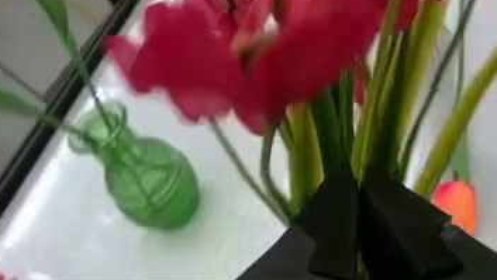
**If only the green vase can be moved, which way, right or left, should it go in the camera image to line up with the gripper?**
Right.

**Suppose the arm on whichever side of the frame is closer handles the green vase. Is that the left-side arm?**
Yes.

